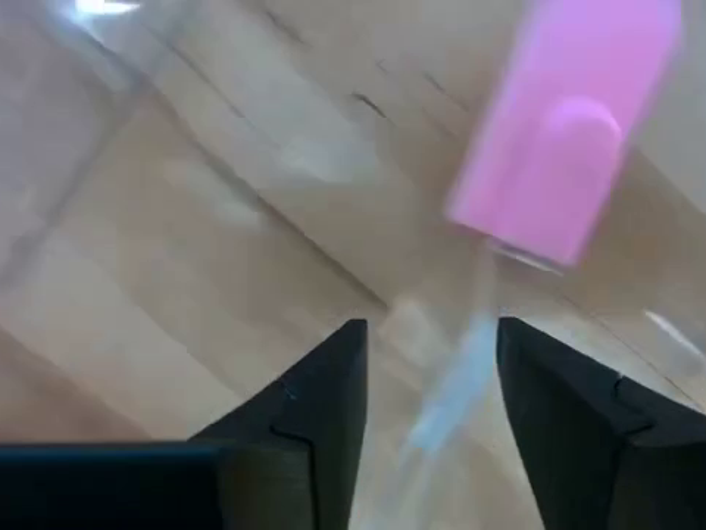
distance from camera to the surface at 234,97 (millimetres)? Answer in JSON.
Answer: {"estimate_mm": 139}
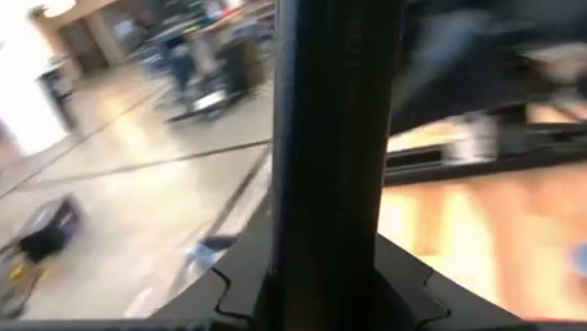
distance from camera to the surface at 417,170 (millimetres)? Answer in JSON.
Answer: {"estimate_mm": 612}
